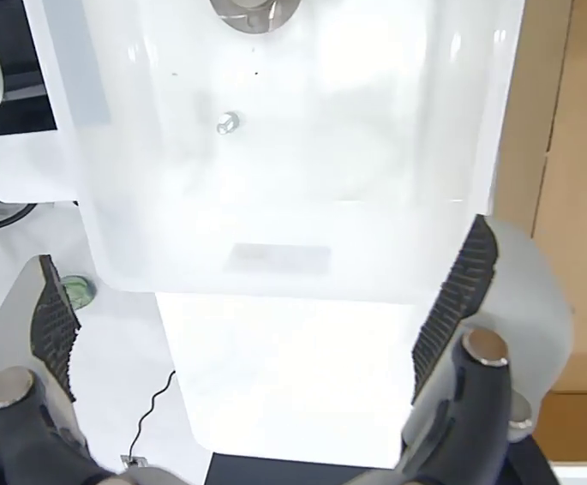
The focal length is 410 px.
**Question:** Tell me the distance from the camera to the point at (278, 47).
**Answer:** Approximately 244mm.

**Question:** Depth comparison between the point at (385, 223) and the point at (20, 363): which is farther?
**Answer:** The point at (385, 223).

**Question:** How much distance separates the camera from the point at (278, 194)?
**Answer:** Approximately 293mm.

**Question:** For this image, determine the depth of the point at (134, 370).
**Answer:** Approximately 1456mm.

